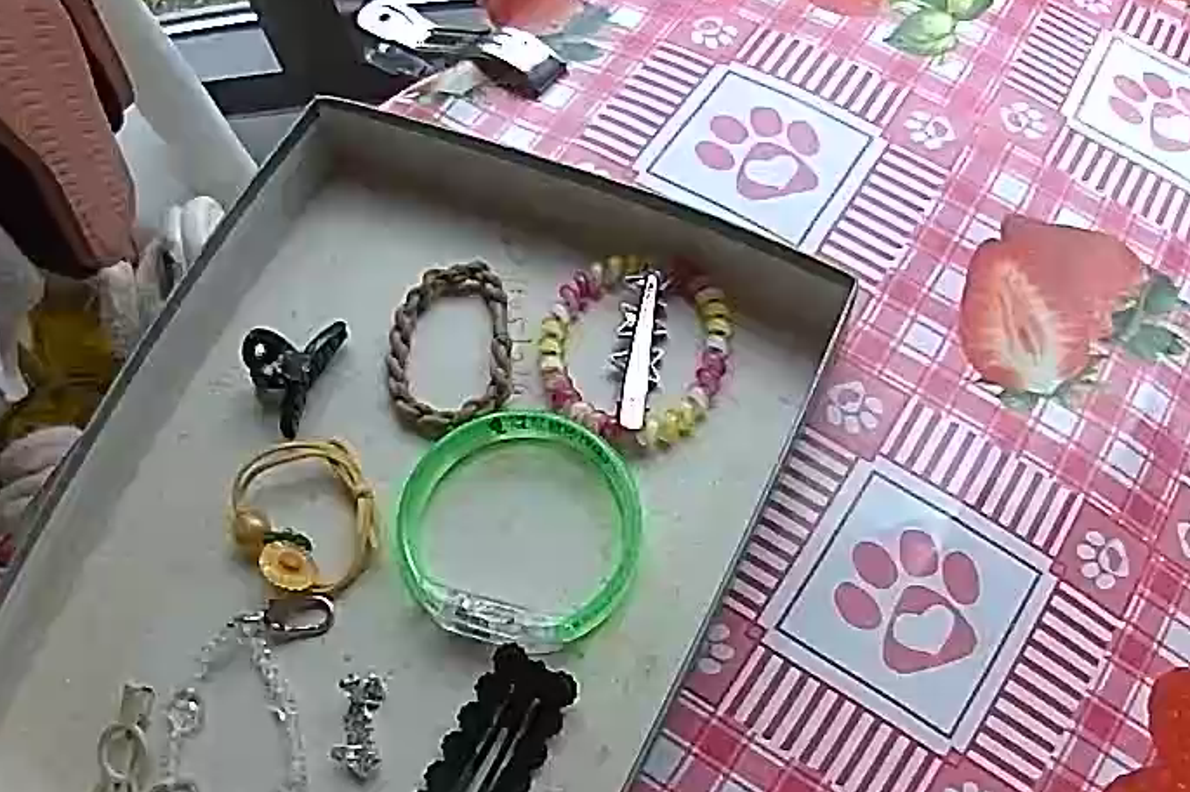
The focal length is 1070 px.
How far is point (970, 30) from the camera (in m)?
0.389
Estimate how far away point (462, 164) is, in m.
0.365
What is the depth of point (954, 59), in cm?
38.5
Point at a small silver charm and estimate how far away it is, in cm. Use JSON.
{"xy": [367, 695], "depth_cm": 32.8}
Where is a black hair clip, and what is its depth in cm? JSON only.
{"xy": [501, 733], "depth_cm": 31.9}
